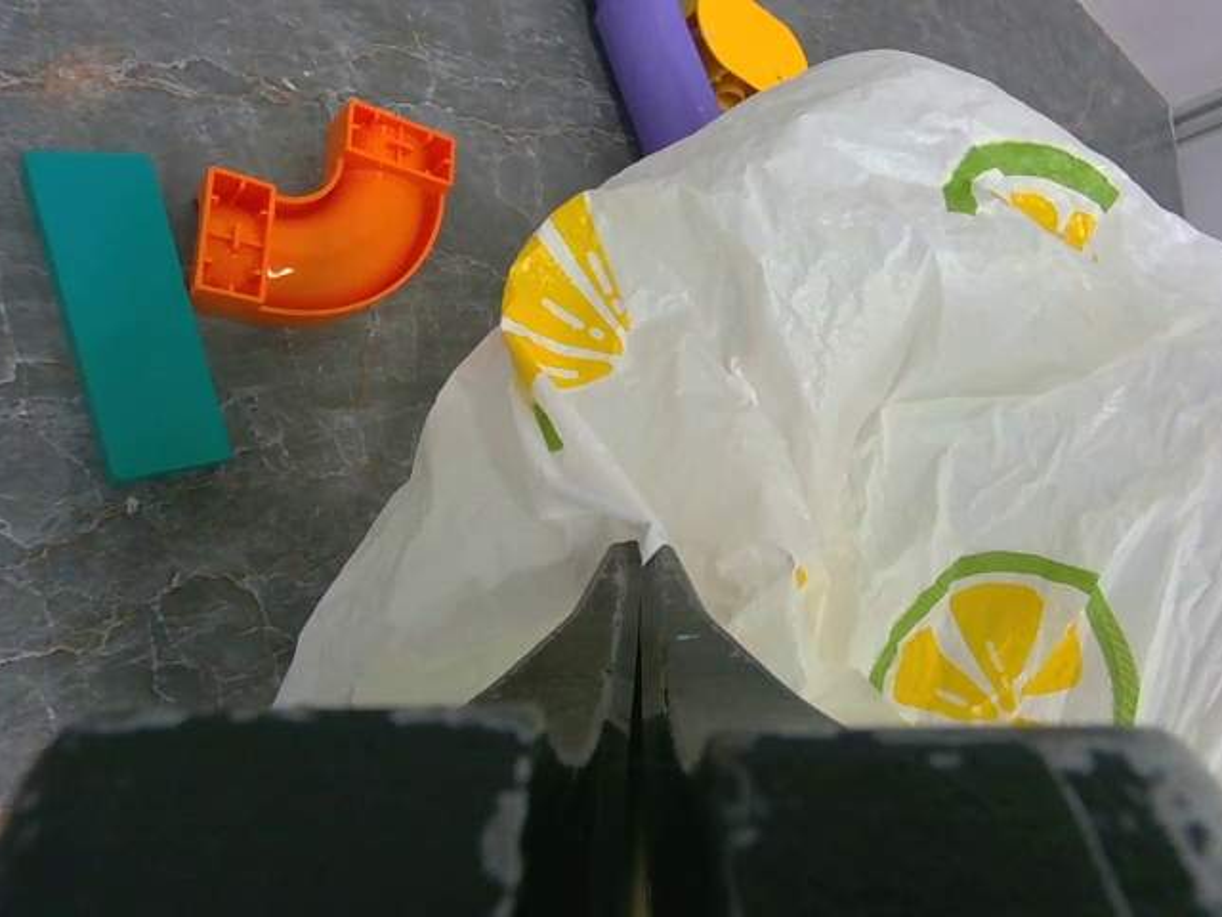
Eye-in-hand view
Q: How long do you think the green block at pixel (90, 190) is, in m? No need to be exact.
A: ~0.08 m.
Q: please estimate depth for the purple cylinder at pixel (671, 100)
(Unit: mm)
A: ~298 mm.
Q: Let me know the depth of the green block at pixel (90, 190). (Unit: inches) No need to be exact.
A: ~7 in.
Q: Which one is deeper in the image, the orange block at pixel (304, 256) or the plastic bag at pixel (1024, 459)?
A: The orange block.
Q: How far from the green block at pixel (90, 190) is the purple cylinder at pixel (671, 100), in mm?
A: ~188 mm.
